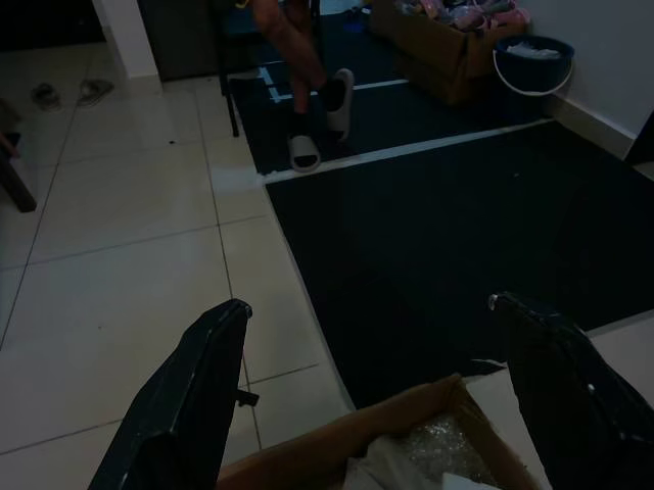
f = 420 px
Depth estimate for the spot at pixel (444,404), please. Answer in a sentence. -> The photo places the spot at pixel (444,404) at a depth of 30.7 in.
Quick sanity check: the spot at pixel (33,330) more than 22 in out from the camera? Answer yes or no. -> yes
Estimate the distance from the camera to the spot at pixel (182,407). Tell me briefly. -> The depth at the spot at pixel (182,407) is 2.8 in.
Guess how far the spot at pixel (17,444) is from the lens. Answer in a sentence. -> The distance between the lens and the spot at pixel (17,444) is 32.6 in.
